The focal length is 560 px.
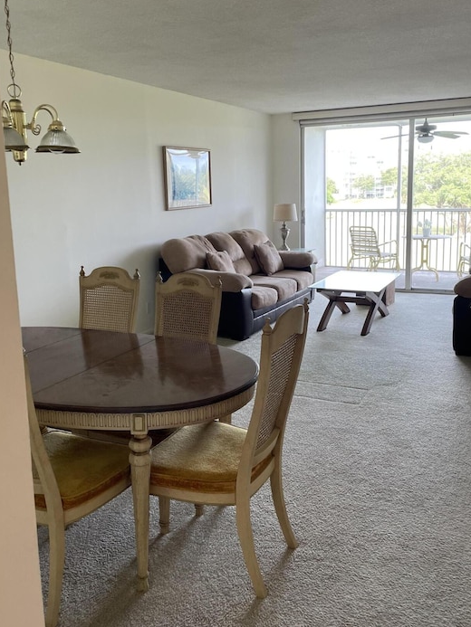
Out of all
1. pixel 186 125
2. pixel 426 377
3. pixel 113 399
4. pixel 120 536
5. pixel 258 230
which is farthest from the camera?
pixel 258 230

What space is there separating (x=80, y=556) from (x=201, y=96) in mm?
5093

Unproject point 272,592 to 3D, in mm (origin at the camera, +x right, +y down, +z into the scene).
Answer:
(133, 1000, 2054)

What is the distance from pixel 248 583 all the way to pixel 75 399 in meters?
0.93

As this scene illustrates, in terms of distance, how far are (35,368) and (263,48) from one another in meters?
2.90

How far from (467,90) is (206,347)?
5.07m

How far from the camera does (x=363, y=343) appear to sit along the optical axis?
201 inches

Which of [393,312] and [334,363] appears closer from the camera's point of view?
[334,363]

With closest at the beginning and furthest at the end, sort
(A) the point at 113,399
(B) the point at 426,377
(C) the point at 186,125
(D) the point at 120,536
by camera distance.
1. (A) the point at 113,399
2. (D) the point at 120,536
3. (B) the point at 426,377
4. (C) the point at 186,125

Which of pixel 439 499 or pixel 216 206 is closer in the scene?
pixel 439 499

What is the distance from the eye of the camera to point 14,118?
2553 millimetres

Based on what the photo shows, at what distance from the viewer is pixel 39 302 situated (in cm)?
439

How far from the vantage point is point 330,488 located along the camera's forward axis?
2714 mm

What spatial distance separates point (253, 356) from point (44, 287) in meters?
1.78

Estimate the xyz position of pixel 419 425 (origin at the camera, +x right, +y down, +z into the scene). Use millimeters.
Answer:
(1108, 673, 3349)

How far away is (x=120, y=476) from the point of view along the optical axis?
210cm

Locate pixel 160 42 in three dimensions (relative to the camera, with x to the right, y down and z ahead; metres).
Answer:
(-0.52, -1.88, 3.81)

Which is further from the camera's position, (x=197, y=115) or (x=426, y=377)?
(x=197, y=115)

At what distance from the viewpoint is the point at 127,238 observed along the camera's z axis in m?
5.30

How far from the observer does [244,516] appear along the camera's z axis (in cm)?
198

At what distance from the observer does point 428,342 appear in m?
5.06

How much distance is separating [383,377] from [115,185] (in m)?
2.90

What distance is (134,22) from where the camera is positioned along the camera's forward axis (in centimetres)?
332
